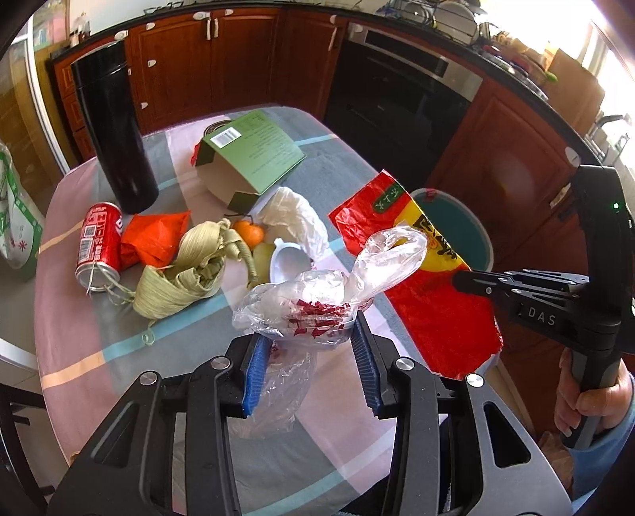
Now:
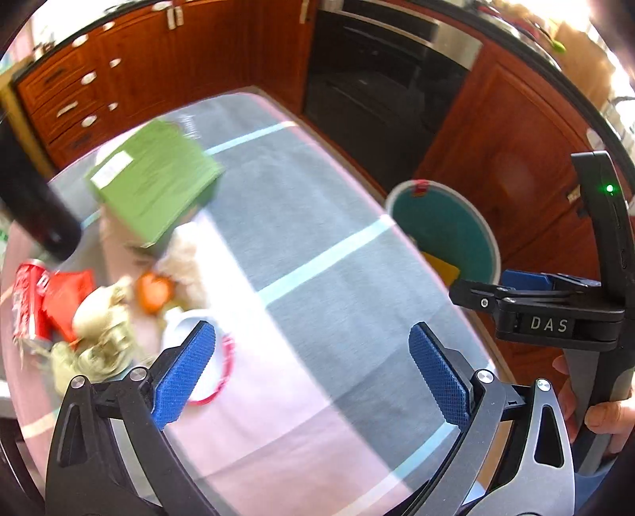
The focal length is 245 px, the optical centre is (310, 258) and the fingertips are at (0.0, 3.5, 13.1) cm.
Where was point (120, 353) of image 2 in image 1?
[215, 279]
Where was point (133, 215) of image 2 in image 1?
[247, 172]
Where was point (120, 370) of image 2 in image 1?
[210, 295]
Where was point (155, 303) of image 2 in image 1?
[254, 240]
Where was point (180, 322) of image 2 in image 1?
[283, 248]
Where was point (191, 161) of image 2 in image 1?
[287, 145]
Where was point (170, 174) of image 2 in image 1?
[274, 150]
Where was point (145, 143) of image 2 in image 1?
[252, 126]
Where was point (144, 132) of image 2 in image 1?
[248, 118]
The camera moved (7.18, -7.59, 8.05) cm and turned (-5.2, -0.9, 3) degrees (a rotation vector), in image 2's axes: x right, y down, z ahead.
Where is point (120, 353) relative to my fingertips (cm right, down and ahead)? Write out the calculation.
In image 1: (215, 279)
Lens distortion: too large to triangulate
Depth by eye ≈ 14.9 cm
Right of the camera ≈ -16.1 cm
Down from the camera ≈ 8.1 cm
From the fingertips = (right, down, depth) − fingertips = (-16.1, 8.1, 14.9) − (0.0, 3.5, 13.1) = (-16.1, 4.6, 1.8) cm
Would closing now pinch that exact spot? no
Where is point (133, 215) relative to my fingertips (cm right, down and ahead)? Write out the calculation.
In image 1: (247, 172)
Lens distortion: too large to triangulate
Depth by eye ≈ 15.4 cm
Right of the camera ≈ -14.0 cm
Down from the camera ≈ -3.4 cm
From the fingertips = (right, down, depth) − fingertips = (-14.0, -3.4, 15.4) − (0.0, 3.5, 13.1) = (-14.0, -6.9, 2.3) cm
Would closing now pinch that exact spot? no
